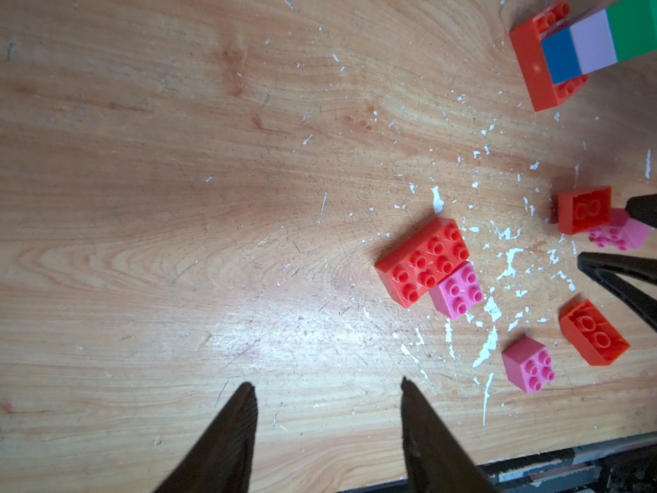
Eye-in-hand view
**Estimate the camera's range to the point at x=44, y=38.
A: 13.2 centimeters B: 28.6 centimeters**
A: 13.2 centimeters

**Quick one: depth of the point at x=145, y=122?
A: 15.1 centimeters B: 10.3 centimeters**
A: 15.1 centimeters

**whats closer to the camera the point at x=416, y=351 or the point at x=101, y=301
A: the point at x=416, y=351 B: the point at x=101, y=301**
B: the point at x=101, y=301

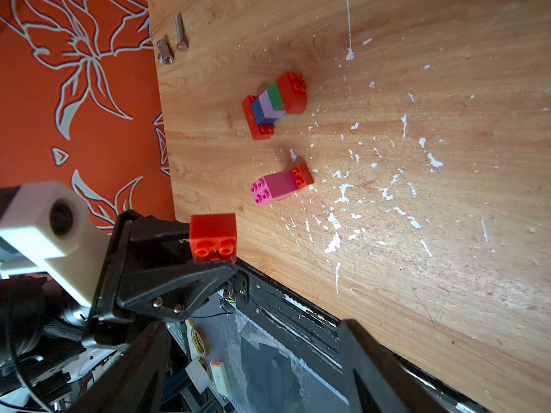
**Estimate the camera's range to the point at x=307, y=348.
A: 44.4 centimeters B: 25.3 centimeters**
A: 44.4 centimeters

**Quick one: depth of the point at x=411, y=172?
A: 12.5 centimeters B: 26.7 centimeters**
B: 26.7 centimeters

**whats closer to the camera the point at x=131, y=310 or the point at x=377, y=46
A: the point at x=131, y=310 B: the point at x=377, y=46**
A: the point at x=131, y=310

